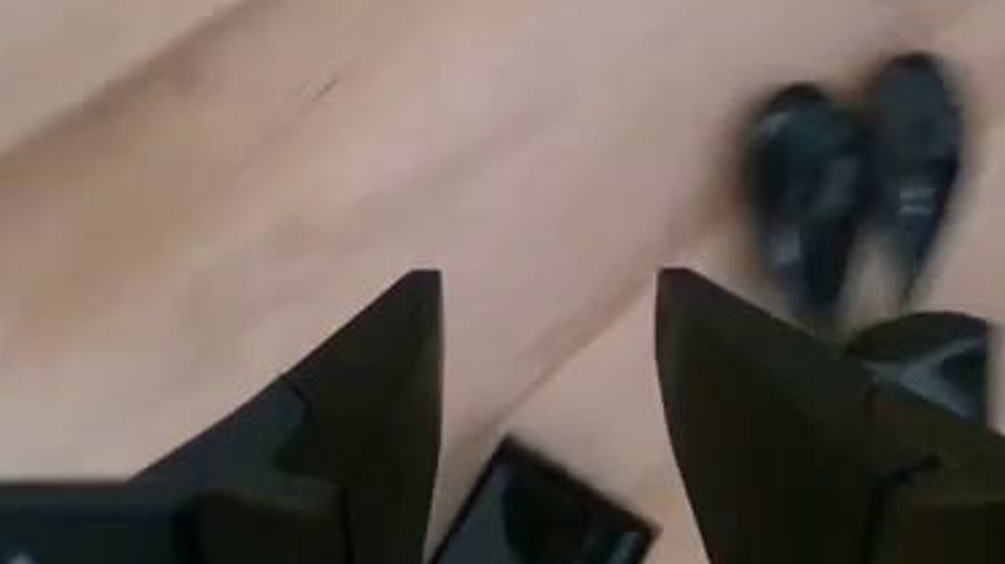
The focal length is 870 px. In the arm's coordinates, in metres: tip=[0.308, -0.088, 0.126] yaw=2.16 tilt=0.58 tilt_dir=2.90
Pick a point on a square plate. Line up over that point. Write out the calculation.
Square plate: at (536, 546)
Spot straight below the gripper: (295, 251)
Error right in the picture ≈ 0.066 m
Error up in the picture ≈ -0.085 m
Picture right, in the arm's axes = (cos(yaw), sin(yaw)) = (cos(2.16), sin(2.16)) = (-0.556, 0.831)
Picture up, in the arm's axes = (-sin(yaw), cos(yaw)) = (-0.831, -0.556)
Move = error right · picture right + error up · picture up = 0.066 · (-0.556, 0.831) + (-0.085) · (-0.831, -0.556) = (0.034, 0.102) m
Target = tip + move = (0.308, -0.088) + (0.034, 0.102) = (0.342, 0.014) m
Length of the move = √(0.034² + 0.102²) = 0.108 m
Lined up to begin with (within 0.02 m)? 0.108 ≥ 0.02, so no
